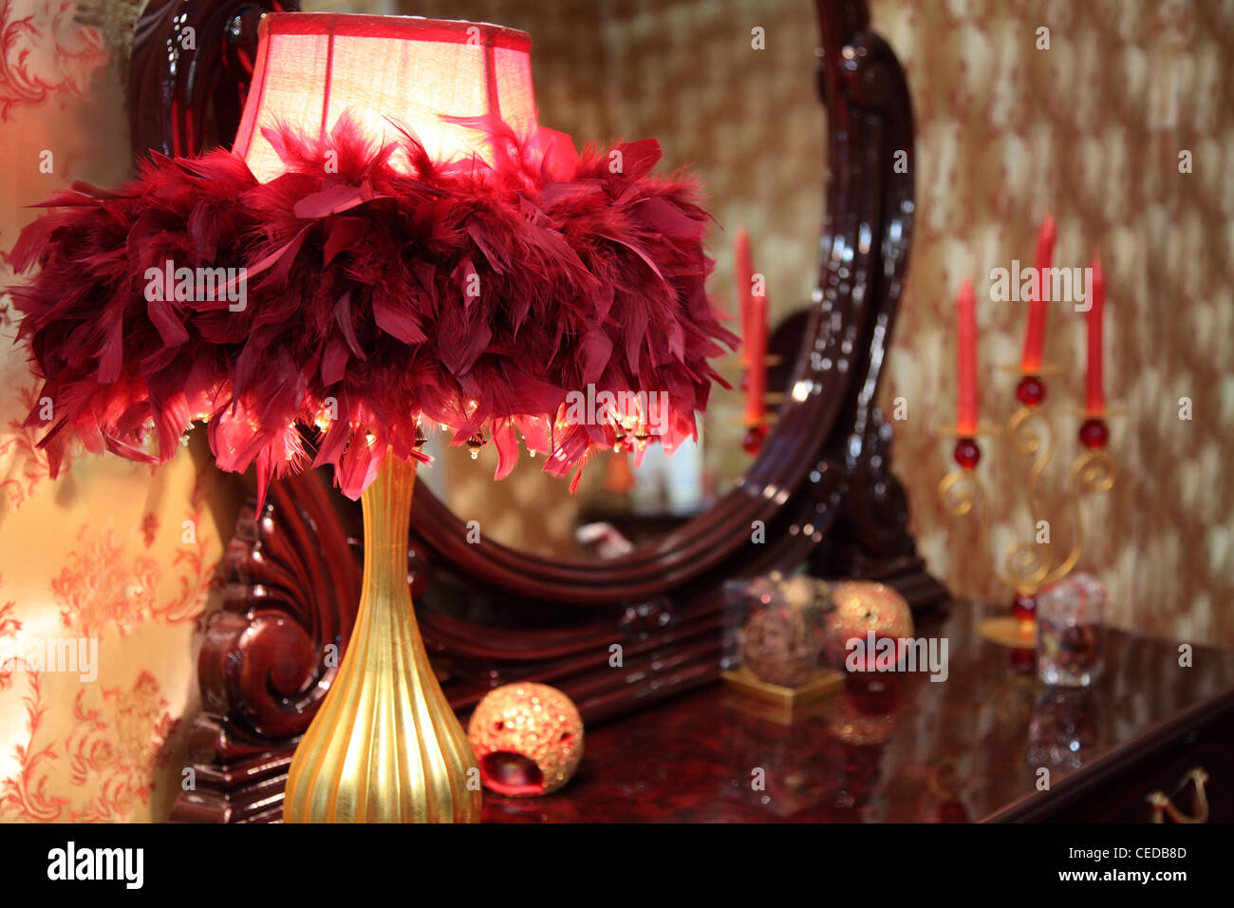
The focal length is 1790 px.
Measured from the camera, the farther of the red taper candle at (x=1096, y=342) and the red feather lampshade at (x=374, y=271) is the red taper candle.
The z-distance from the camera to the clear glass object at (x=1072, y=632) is 1.43 m.
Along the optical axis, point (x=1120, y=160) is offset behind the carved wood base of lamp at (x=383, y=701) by 1.23 m.
